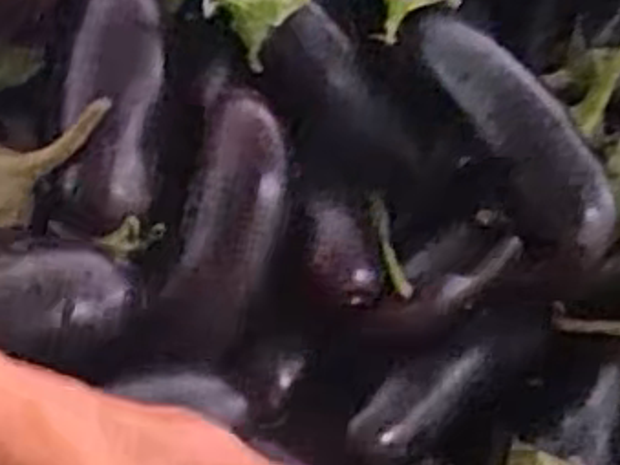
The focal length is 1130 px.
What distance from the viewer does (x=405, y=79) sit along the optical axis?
56.2 cm

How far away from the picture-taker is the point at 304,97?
0.568 meters

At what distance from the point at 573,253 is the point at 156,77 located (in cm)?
22.6

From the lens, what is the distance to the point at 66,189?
53.8cm

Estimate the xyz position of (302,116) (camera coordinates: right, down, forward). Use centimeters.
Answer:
(-0.4, -5.8, 57.5)

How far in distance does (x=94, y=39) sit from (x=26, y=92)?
49 millimetres

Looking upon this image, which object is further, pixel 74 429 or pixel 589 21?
pixel 589 21

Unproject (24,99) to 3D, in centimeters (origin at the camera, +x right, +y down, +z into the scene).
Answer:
(-14.8, -6.9, 58.3)

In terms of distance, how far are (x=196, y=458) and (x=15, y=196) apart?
0.213 metres

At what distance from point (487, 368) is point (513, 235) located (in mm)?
83

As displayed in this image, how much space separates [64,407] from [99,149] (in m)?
0.208

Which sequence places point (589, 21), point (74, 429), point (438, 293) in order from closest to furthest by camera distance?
point (74, 429) < point (438, 293) < point (589, 21)

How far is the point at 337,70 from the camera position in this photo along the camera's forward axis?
568 mm

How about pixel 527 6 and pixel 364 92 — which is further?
pixel 527 6

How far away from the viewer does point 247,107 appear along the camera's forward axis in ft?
1.773

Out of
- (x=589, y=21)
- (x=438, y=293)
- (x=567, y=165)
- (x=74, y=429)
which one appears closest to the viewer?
(x=74, y=429)

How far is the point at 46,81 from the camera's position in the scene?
0.577 m

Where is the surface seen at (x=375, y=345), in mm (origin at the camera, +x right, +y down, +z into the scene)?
(34, 58, 583)

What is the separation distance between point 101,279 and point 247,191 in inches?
3.64

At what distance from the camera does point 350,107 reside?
572 millimetres

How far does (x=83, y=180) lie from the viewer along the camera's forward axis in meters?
0.538

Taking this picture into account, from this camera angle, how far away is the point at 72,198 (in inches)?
21.19
